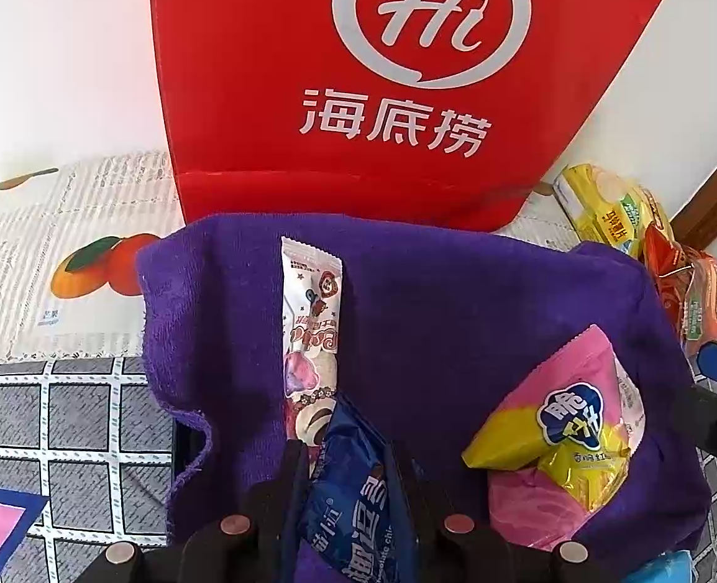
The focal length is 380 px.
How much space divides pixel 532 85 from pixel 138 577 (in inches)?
9.31

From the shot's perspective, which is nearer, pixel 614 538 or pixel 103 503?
pixel 103 503

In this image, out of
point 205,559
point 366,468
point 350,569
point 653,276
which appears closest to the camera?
point 205,559

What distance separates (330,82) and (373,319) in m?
0.125

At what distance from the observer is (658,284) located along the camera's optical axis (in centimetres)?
25.9

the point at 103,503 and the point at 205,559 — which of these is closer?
the point at 205,559

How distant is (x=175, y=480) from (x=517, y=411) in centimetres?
14.9

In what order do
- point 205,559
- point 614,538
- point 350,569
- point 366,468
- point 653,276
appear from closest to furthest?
point 205,559
point 350,569
point 366,468
point 614,538
point 653,276

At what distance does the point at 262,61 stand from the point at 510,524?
9.35 inches

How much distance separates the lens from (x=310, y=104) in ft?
0.541

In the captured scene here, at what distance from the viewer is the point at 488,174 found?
0.701 feet

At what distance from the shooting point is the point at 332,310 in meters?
0.180

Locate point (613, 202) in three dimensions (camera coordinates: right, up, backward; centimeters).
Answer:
(23.4, 9.3, -29.1)

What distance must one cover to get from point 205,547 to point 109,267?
199 mm

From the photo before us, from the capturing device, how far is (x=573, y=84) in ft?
0.518

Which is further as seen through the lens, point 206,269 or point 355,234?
point 355,234

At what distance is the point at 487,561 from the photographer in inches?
2.31

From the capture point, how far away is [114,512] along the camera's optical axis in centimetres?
12.6

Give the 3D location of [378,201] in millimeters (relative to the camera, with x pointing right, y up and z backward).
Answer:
(12, 54, -223)

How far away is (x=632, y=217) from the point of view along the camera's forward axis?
282mm

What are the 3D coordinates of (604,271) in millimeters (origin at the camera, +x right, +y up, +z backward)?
(190, 23, -253)

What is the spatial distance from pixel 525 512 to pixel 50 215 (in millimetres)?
356

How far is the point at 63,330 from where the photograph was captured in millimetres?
170
